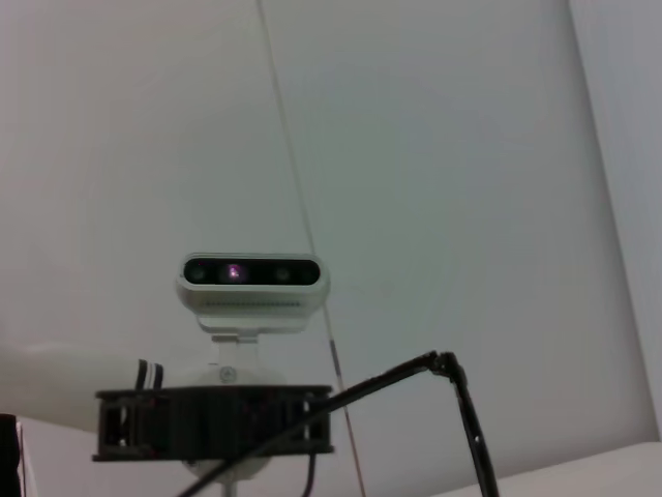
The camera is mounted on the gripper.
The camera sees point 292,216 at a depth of 32.3 inches.
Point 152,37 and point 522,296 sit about 23.2 inches from each other.
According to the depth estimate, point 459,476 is 33.2 inches from the camera.
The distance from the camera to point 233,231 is 32.0 inches.
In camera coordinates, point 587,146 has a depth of 33.0 inches.
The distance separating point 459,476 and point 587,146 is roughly 18.6 inches.
